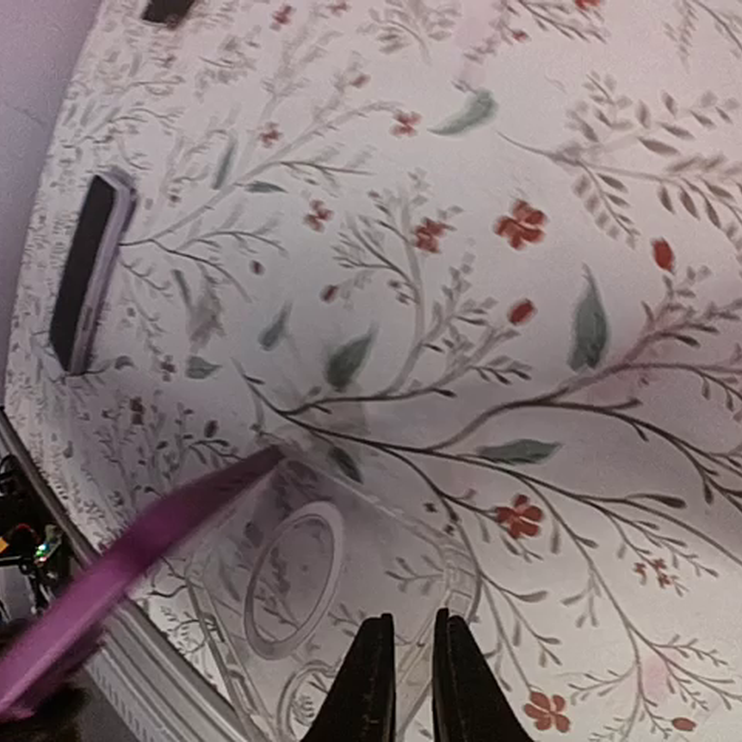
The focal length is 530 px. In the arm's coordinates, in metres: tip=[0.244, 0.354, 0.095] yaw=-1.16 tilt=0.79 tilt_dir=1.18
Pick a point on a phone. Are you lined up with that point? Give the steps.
Phone: pixel (108, 207)
Where the gripper would land if it went straight down: (551, 549)
Gap right in the picture ≈ -0.283 m
Gap up in the picture ≈ 0.190 m
Picture right, in the arm's axes = (cos(yaw), sin(yaw)) = (cos(-1.16), sin(-1.16)) = (0.399, -0.917)
Picture up, in the arm's axes = (-sin(yaw), cos(yaw)) = (0.917, 0.399)
Move = gap right * picture right + gap up * picture up = -0.283 * (0.399, -0.917) + 0.190 * (0.917, 0.399) = (0.061, 0.335) m
New position = tip + move = (0.244, 0.354) + (0.061, 0.335) = (0.305, 0.689) m
Distance to move = sqrt(0.061^2 + 0.335^2) = 0.341 m
Lined up (within 0.02 m)? 0.341 >= 0.02, so no
